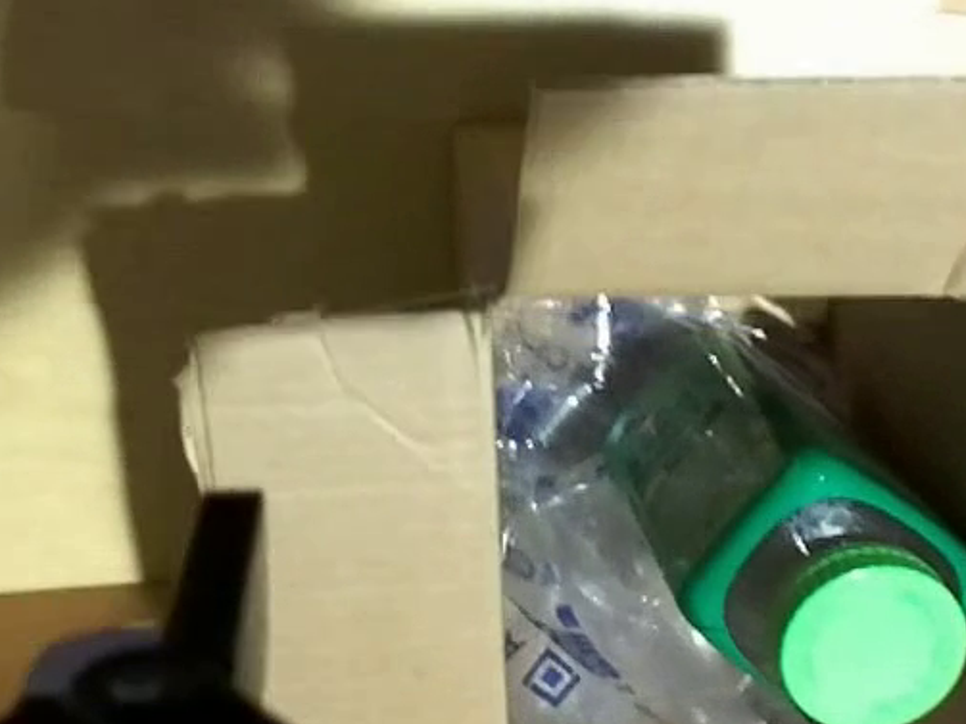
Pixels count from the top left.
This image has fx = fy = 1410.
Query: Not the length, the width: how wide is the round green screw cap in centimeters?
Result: 5.8 centimeters
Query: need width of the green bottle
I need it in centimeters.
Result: 8.1 centimeters
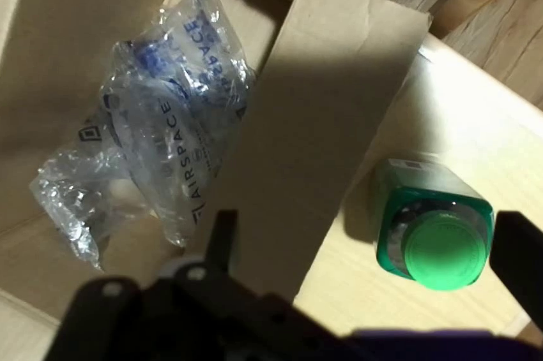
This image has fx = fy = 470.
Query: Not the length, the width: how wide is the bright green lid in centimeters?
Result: 6.1 centimeters
